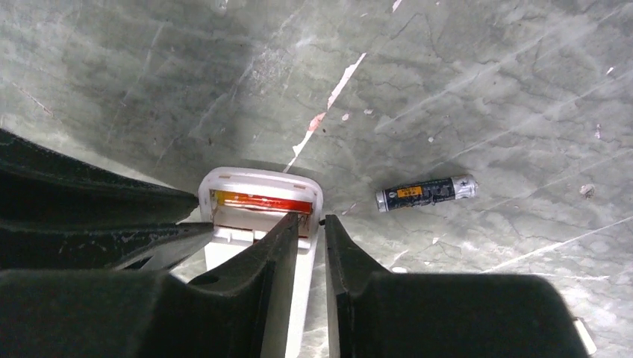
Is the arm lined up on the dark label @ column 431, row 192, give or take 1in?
no
